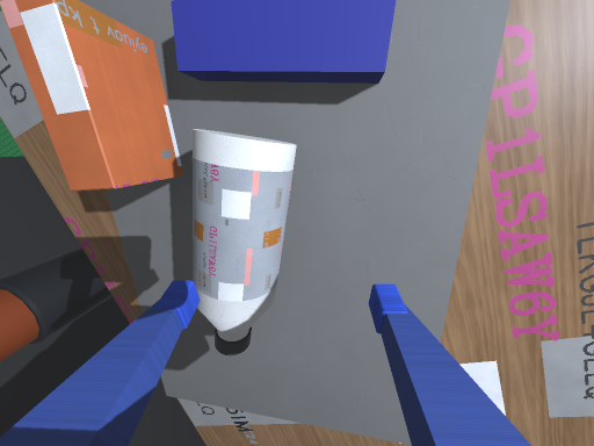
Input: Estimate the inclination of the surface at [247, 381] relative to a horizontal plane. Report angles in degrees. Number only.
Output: 0
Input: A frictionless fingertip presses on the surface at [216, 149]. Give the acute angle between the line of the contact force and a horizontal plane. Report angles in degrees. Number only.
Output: 84
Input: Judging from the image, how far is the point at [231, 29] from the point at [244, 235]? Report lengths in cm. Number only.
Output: 11.7
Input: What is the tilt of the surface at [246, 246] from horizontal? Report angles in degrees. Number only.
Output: 30
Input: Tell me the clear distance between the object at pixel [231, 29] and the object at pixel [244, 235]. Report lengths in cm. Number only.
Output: 3.4
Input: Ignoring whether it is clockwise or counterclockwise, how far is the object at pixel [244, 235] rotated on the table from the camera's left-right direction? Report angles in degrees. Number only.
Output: 81
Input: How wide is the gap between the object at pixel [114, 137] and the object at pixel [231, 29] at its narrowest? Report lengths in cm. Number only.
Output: 3.1
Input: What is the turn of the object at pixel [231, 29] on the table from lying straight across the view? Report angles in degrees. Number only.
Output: 3
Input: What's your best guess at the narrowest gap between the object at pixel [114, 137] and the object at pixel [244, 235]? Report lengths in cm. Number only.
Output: 3.4
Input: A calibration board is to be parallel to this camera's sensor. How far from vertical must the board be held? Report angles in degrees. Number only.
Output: 68
